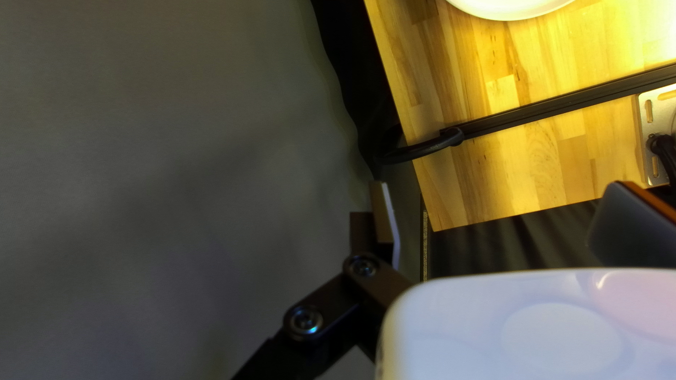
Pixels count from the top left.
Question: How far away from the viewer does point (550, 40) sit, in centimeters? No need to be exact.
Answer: 43 cm

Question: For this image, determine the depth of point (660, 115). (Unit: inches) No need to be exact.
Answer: 18 in

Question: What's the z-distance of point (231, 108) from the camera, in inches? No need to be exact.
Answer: 13 in

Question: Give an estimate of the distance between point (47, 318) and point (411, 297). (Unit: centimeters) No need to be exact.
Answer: 20 cm

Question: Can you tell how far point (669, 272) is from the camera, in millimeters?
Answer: 80 mm

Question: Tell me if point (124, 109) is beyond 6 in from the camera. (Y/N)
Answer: Y

